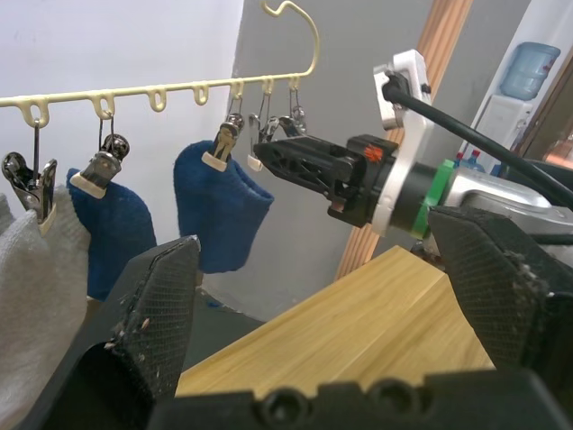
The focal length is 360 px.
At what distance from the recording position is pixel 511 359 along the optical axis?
2.77 inches

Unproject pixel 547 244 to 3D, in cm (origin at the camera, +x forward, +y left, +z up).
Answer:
(18.5, -13.8, -1.6)

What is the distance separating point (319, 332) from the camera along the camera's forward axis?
44.3 cm

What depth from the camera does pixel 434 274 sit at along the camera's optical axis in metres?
0.636

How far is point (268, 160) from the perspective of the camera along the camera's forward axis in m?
0.262

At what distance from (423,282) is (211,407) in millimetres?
607

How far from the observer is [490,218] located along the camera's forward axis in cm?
8.5

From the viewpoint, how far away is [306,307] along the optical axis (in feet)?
1.555

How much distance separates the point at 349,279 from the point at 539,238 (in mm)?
377

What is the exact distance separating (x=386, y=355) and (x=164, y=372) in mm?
415

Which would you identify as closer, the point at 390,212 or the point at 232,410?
the point at 232,410

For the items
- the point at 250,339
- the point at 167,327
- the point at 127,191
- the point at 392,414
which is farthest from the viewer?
the point at 250,339

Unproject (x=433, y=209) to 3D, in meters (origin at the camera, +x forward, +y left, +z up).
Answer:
(0.111, -0.046, 0.002)

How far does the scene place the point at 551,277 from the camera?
0.211ft

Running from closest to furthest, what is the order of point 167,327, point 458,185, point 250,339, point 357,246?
1. point 167,327
2. point 458,185
3. point 250,339
4. point 357,246

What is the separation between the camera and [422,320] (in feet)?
1.680

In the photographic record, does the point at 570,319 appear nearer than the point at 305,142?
Yes

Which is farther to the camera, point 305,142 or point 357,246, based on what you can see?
point 357,246

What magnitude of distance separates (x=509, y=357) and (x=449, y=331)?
0.491 m

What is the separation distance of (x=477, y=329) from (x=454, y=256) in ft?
0.064

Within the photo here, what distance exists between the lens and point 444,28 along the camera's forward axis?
439mm

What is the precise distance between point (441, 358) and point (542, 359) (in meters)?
0.443

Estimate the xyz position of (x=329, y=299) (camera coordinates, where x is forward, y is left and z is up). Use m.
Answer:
(0.499, -0.060, -0.119)
